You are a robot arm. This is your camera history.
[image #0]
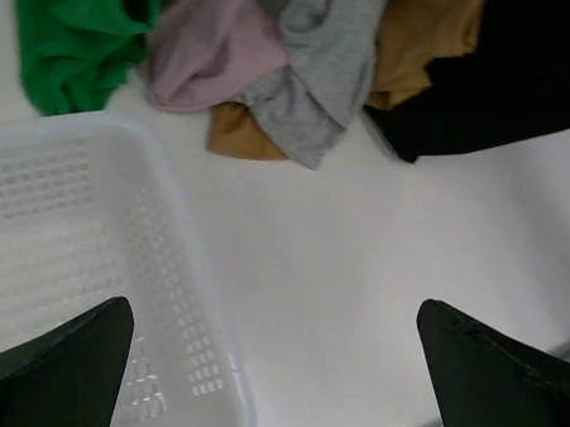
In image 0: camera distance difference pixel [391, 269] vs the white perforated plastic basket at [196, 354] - 159 millimeters
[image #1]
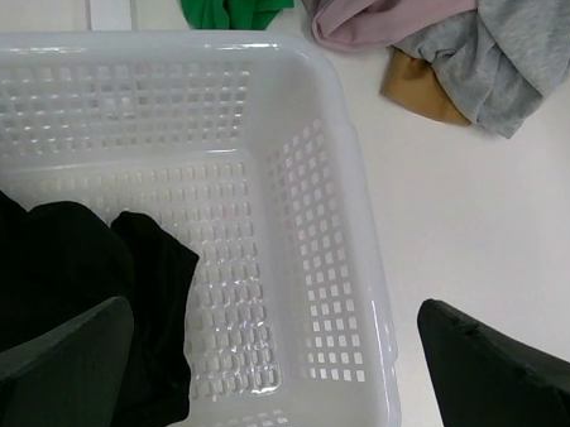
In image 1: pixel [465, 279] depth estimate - 412 millimeters
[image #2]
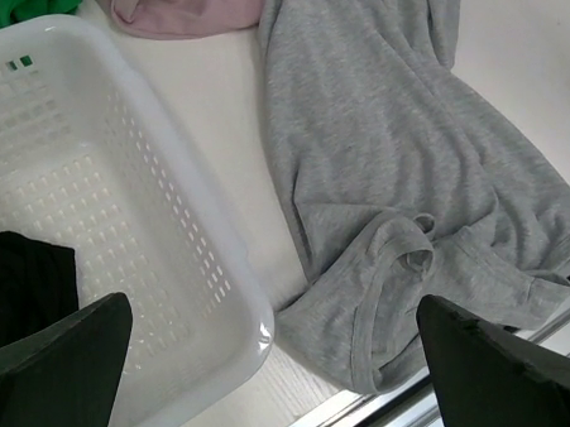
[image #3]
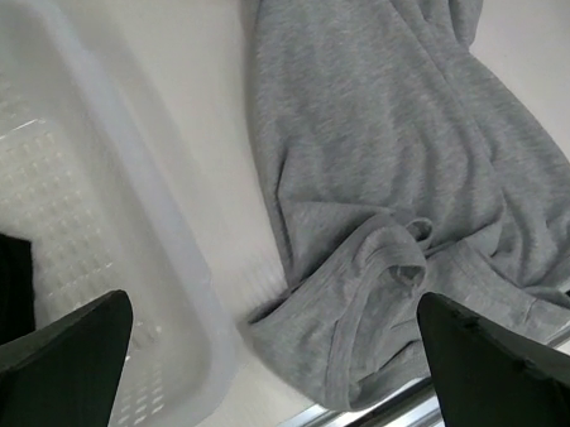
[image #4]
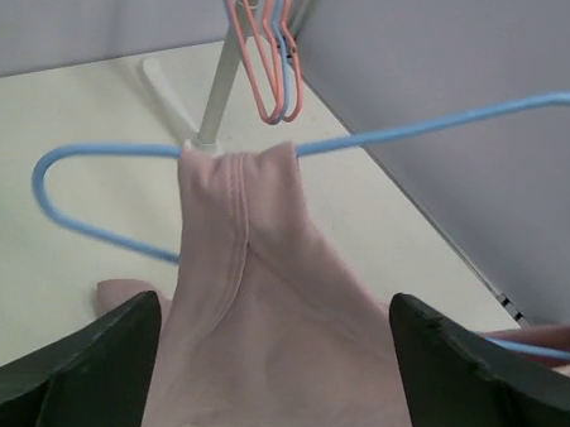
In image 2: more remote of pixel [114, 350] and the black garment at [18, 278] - the black garment at [18, 278]
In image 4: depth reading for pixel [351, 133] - 926 millimeters
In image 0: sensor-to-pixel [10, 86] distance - 447 millimeters
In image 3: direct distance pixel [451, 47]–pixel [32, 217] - 343 millimeters
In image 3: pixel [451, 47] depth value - 399 millimeters
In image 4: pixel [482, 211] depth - 842 millimeters
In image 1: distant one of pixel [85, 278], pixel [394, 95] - pixel [394, 95]
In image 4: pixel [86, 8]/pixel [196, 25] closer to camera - pixel [86, 8]
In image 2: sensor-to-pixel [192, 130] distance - 428 millimeters
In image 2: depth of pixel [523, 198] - 445 millimeters
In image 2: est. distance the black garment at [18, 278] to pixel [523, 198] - 414 millimeters
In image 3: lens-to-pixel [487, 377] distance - 104 millimeters
